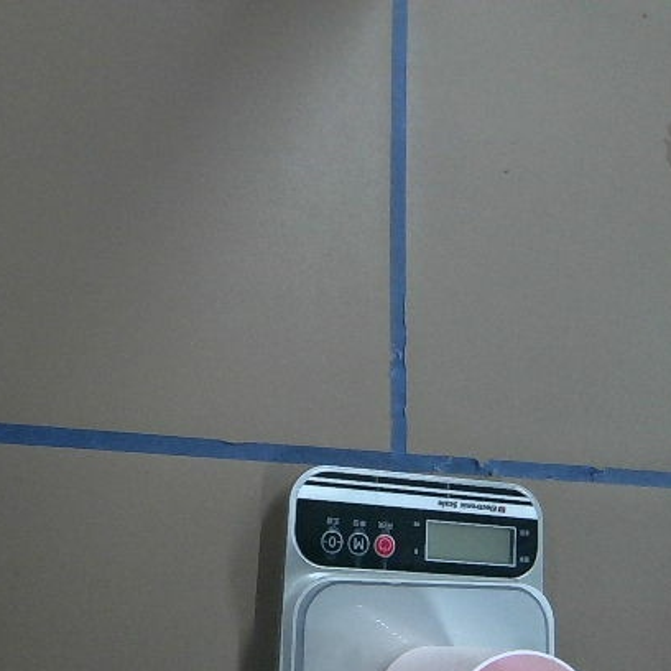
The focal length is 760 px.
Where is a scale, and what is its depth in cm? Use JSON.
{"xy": [403, 563], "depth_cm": 40.2}
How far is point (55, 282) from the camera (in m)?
0.395
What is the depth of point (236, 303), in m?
0.419
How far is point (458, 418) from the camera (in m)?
0.445
